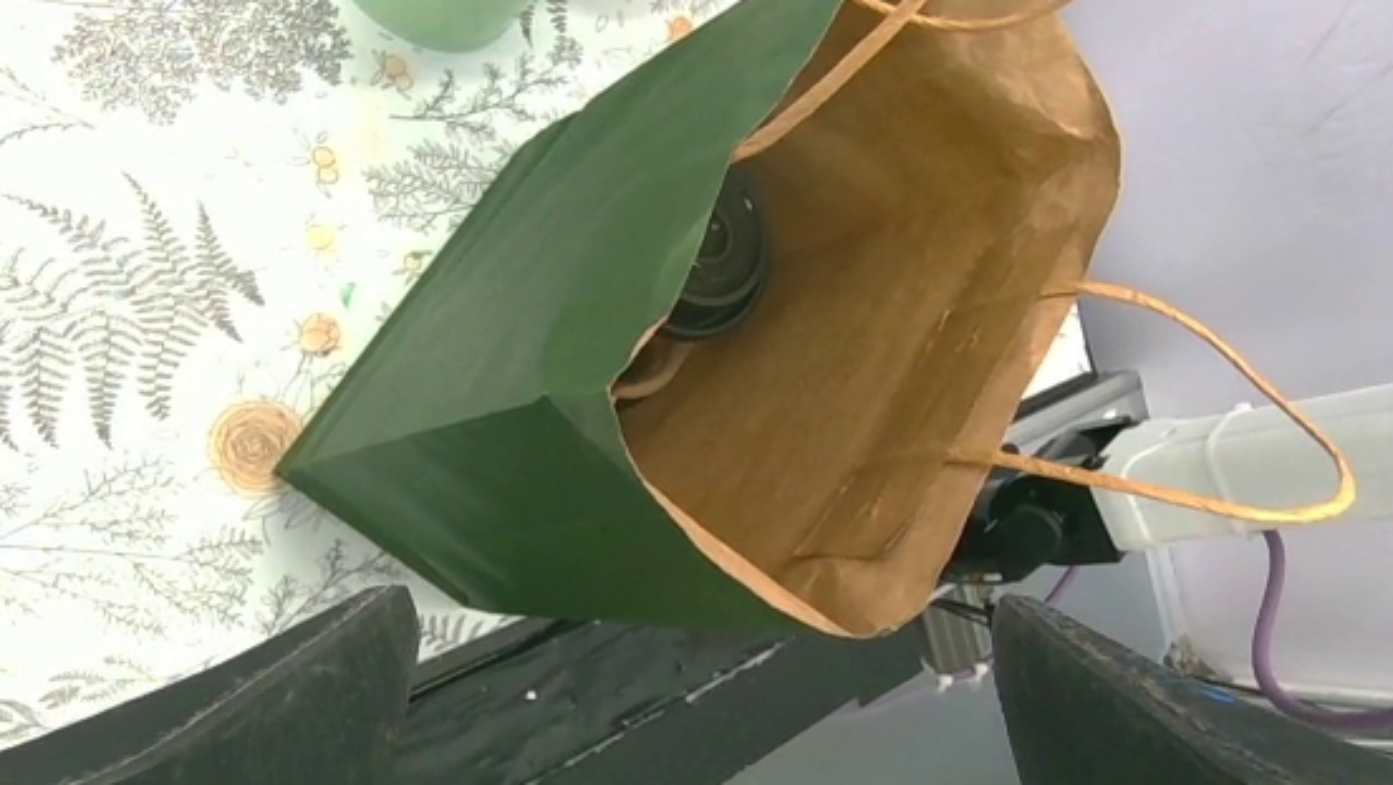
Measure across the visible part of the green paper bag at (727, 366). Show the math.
True size ≈ 25.0 cm
Edges: (541, 614), (977, 36)
Apparent size = √((977 - 541)² + (614 - 36)²) = 724 px
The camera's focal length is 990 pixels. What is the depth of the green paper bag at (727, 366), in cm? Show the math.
Distance from the camera = focal length × true size / apparent size = 990 × 25.0 / 724 = 34.2 cm
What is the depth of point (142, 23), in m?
0.40
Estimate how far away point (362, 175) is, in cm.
45.2
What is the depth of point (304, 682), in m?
0.11
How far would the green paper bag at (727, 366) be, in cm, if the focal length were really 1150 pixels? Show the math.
Distance from the camera = focal length × true size / apparent size = 1150 × 25.0 / 724 = 39.7 cm
